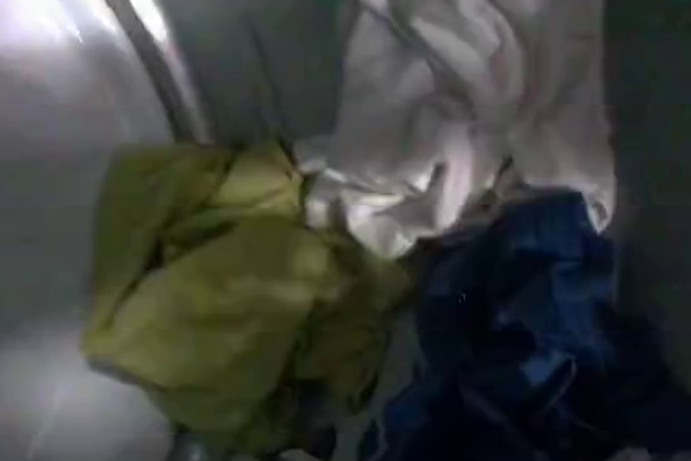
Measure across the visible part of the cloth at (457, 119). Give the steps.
Real span ≈ 16.8 cm
Opposite edges: (337, 119), (605, 119)
Apparent span = 605 - 337 = 268 px
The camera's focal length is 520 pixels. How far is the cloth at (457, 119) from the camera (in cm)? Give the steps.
Distance from the camera = focal length · real span / apparent span = 520 · 16.8 / 268 = 32.6 cm
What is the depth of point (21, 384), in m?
0.346
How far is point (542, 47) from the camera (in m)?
0.294
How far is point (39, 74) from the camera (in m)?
0.353
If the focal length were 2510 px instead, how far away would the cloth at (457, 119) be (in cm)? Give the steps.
Distance from the camera = focal length · real span / apparent span = 2510 · 16.8 / 268 = 157.3 cm
